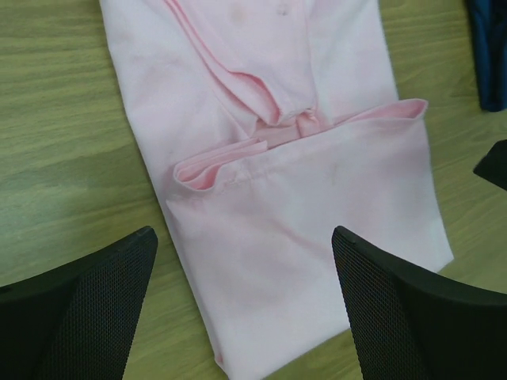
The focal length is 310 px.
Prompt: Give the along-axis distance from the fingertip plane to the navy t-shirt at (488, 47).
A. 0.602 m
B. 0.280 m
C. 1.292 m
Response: B.

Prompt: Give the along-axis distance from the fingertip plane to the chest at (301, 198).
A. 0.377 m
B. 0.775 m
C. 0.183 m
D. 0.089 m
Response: D.

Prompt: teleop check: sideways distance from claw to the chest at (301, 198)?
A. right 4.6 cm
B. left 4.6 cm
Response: A.

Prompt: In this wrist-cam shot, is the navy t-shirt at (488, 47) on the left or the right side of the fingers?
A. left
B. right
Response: B.

